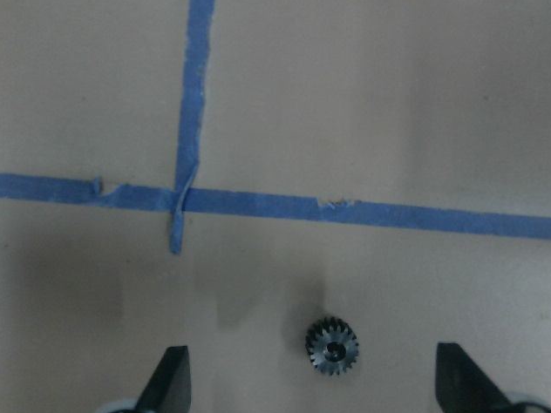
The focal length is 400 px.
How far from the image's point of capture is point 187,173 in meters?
0.158

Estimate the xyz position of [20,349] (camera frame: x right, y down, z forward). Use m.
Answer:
(-0.101, 0.057, 0.160)

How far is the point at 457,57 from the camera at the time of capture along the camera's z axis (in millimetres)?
159

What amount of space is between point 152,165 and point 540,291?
0.553ft

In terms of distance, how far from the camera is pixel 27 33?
0.149 metres

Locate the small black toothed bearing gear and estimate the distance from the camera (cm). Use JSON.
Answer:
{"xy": [332, 347], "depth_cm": 16.5}

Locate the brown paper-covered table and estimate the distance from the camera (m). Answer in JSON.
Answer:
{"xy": [390, 102], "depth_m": 0.160}

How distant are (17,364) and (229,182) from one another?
4.39 inches

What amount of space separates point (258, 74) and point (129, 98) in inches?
1.96

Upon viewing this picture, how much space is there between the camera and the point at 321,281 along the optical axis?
163 millimetres

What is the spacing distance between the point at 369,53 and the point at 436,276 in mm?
94

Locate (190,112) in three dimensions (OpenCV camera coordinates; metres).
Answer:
(-0.033, -0.036, 0.156)

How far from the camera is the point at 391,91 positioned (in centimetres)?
15.9

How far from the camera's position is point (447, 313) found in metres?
0.167

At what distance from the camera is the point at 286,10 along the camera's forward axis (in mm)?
154

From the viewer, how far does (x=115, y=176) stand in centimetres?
15.6
